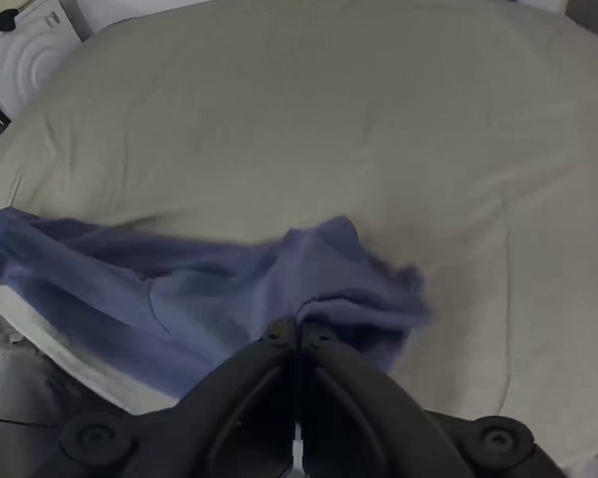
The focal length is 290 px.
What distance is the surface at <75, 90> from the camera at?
roughly 60.6cm
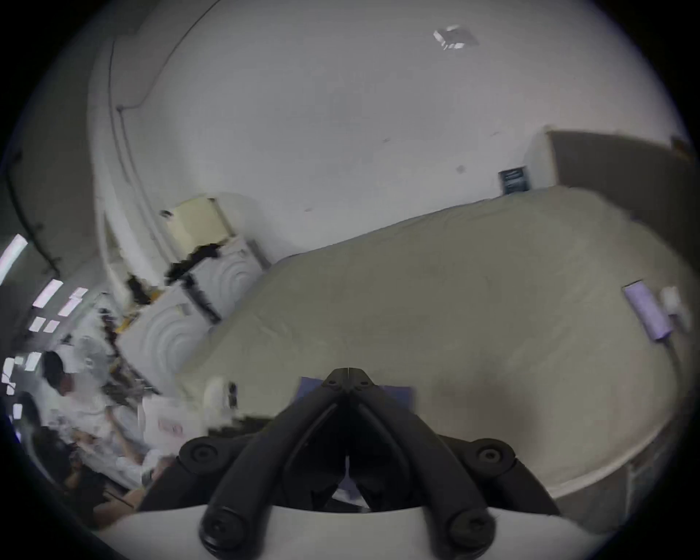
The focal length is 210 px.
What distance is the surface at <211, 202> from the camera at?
roughly 142.4cm
